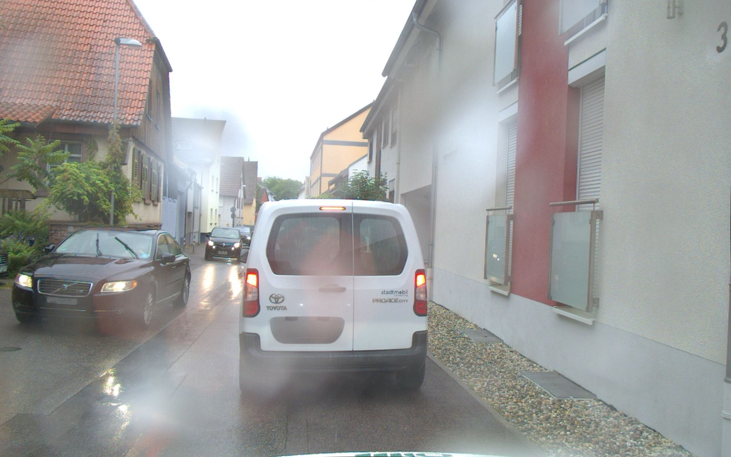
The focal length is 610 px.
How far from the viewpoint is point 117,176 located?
17.4 metres

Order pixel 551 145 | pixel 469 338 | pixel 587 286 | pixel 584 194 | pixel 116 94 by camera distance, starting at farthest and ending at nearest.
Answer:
1. pixel 116 94
2. pixel 469 338
3. pixel 551 145
4. pixel 584 194
5. pixel 587 286

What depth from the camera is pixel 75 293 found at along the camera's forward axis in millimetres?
8544

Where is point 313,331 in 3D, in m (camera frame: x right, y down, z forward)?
(-0.51, 0.89, 5.39)

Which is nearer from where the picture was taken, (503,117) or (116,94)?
(503,117)

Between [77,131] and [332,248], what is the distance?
51.1 ft

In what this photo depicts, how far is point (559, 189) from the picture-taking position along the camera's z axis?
7.14 meters

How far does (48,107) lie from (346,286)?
16.6 metres

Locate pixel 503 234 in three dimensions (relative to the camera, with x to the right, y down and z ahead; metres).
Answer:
(1.99, 0.14, 9.29)

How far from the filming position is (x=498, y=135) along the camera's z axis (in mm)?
9544

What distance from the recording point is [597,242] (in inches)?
244

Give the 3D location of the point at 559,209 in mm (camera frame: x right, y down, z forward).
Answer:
(2167, -164, 7076)

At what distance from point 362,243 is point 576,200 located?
2.43 m

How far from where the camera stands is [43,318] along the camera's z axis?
8.50 meters

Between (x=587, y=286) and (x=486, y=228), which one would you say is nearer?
(x=587, y=286)

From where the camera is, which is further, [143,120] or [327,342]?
[143,120]

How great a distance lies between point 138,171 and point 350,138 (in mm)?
34059

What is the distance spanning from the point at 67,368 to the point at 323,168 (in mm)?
46248

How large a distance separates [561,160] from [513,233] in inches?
64.4

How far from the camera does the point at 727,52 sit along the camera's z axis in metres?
4.32

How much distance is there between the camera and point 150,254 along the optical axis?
10.2 m

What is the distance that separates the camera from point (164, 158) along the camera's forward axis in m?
26.7

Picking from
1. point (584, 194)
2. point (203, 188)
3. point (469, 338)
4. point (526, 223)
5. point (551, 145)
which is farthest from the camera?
point (203, 188)
